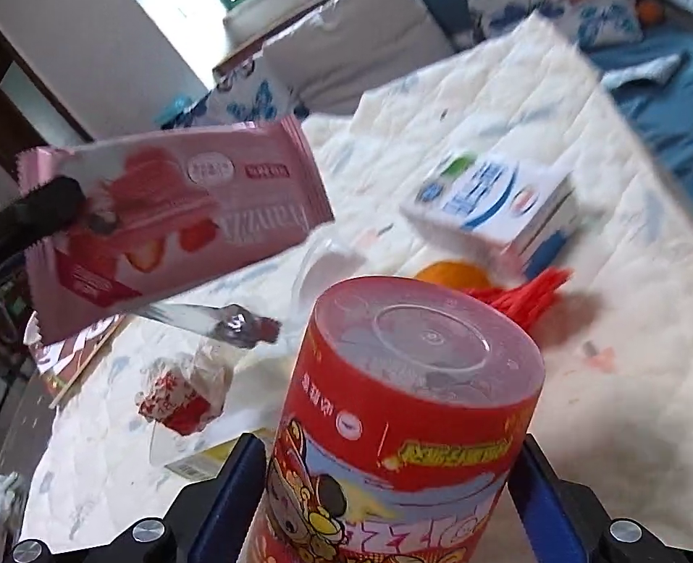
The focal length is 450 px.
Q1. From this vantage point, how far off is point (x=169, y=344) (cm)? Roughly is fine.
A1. 48 centimetres

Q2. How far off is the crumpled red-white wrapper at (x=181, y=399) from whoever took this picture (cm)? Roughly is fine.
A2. 24 centimetres

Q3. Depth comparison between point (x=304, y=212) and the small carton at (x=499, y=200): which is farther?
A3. the small carton at (x=499, y=200)

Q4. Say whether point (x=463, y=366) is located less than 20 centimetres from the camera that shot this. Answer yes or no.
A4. yes

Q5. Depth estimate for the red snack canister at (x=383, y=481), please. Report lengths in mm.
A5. 83 millimetres

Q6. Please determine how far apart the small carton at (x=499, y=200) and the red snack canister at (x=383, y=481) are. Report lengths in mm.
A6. 213 millimetres

